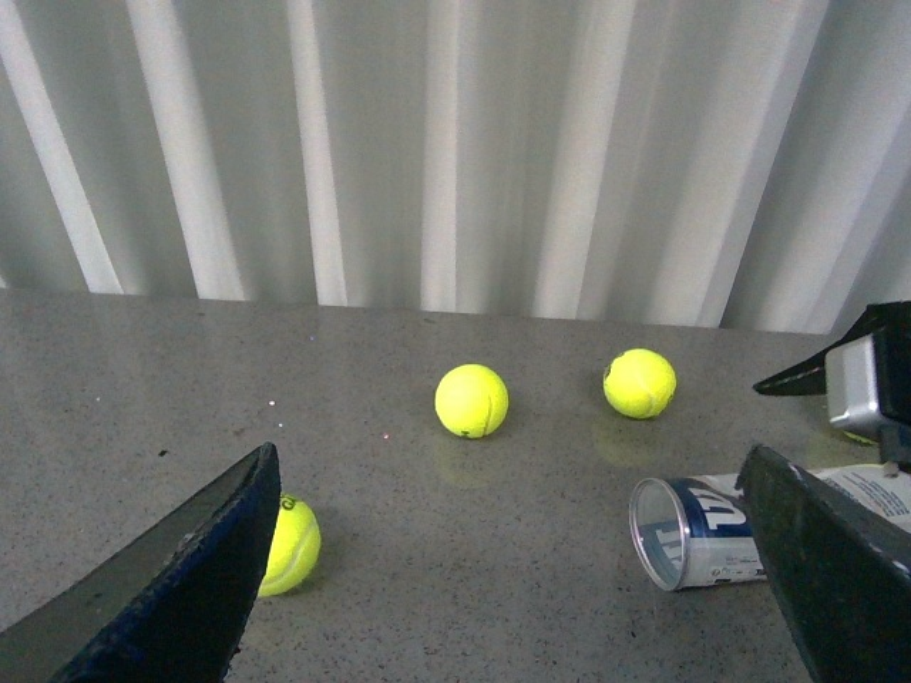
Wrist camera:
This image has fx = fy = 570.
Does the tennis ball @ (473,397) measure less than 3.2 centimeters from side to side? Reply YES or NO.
NO
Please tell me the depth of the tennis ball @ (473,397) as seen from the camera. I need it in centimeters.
Around 50.2 centimeters
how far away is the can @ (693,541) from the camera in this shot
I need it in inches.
Around 14.1 inches
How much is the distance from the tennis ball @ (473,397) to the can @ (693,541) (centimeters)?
Around 21.3 centimeters
